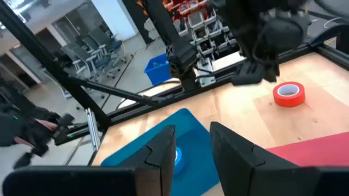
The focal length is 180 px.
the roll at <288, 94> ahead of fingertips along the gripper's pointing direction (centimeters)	27
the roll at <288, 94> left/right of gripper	right
